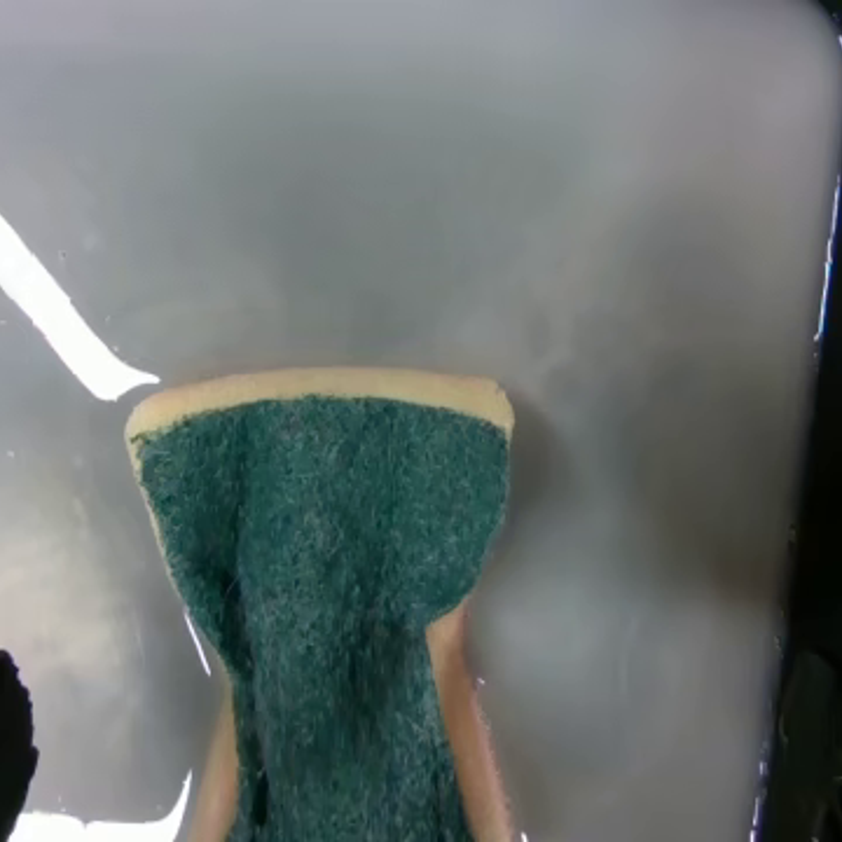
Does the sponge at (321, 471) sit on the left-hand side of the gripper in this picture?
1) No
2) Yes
2

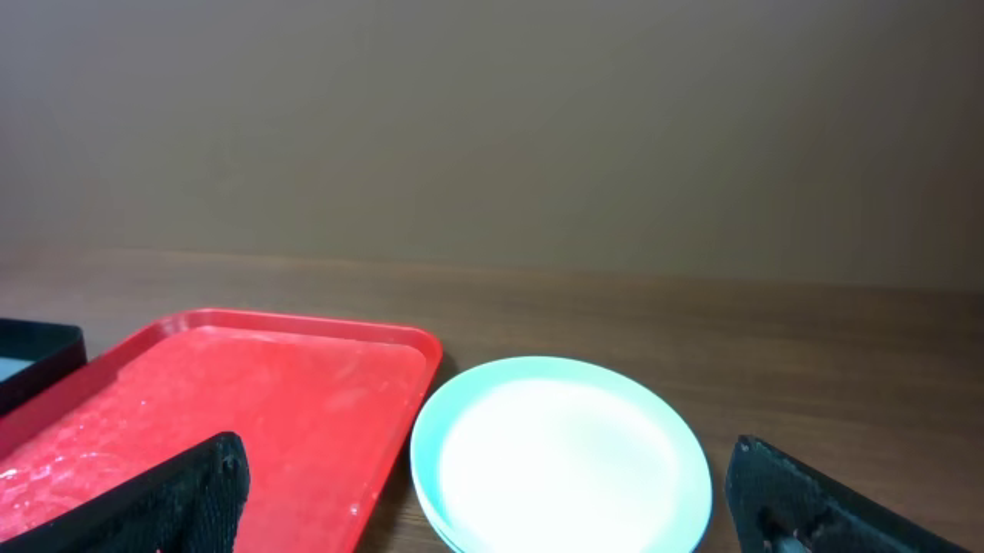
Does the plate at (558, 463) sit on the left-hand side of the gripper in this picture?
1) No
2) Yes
1

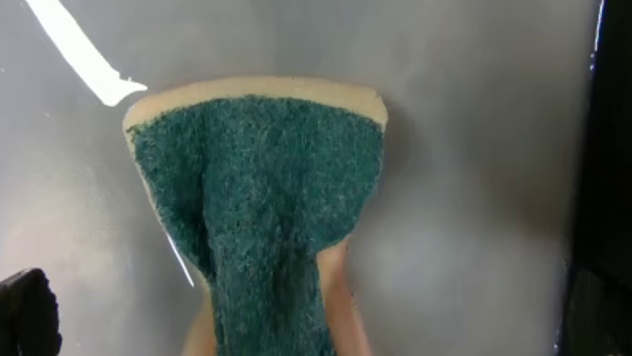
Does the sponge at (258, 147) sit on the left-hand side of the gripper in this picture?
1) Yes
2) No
1

